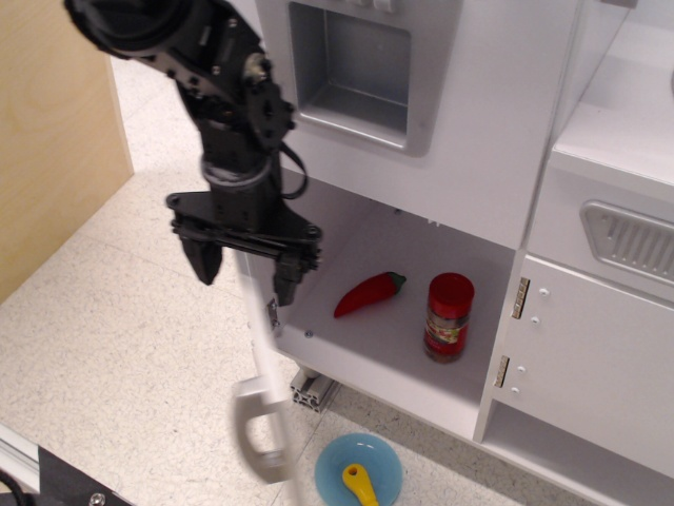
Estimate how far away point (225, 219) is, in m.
0.388
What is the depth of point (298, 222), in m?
0.397
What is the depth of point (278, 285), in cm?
41.7
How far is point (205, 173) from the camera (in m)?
0.358
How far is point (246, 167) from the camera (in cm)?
35.0
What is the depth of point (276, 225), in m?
0.395
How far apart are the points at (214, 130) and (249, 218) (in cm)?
6.4
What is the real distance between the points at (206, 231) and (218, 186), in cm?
6.7
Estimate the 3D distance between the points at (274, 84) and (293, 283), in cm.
13.3
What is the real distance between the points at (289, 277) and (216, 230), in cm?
5.7
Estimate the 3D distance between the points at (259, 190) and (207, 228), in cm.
6.0
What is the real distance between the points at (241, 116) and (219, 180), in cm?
3.9
